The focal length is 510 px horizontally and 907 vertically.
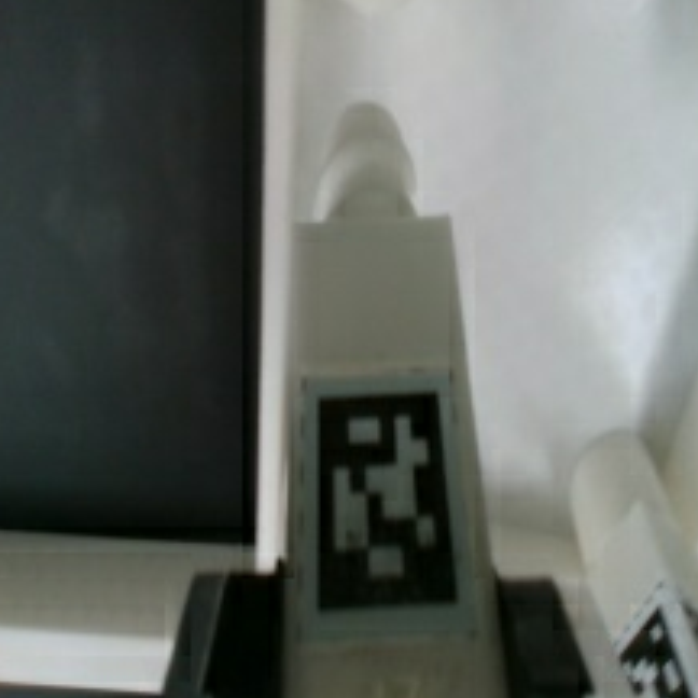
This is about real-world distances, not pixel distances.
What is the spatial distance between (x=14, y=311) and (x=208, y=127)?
9.1 cm

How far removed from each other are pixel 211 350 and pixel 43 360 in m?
0.07

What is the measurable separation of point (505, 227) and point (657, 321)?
61 millimetres

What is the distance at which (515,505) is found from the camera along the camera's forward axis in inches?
8.41

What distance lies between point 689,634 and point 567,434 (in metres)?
0.06

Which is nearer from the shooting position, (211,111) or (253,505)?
(211,111)

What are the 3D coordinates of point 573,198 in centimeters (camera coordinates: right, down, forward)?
(7.5, -2.8, 17.1)

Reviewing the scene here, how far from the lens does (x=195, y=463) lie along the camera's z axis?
21.6 cm

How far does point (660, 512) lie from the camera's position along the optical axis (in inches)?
7.18

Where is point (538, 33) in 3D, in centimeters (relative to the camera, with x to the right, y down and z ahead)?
(5.7, -5.4, 15.4)

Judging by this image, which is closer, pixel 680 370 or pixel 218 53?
pixel 218 53

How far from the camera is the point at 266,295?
6.10 inches

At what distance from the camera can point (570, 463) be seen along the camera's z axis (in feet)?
0.68

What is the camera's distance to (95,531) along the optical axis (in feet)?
0.76

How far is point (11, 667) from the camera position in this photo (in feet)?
0.69

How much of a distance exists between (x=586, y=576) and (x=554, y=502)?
0.02 metres

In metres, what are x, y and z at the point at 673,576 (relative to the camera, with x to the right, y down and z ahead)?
(0.105, 0.042, 0.166)

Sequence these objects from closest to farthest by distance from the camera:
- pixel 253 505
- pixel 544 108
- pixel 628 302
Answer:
pixel 544 108, pixel 628 302, pixel 253 505

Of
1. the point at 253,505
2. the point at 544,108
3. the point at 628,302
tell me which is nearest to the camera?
the point at 544,108

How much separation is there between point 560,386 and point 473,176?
0.204 ft

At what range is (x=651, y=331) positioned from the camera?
0.611ft

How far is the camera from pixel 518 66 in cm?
15.7

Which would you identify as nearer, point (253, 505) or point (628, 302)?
point (628, 302)
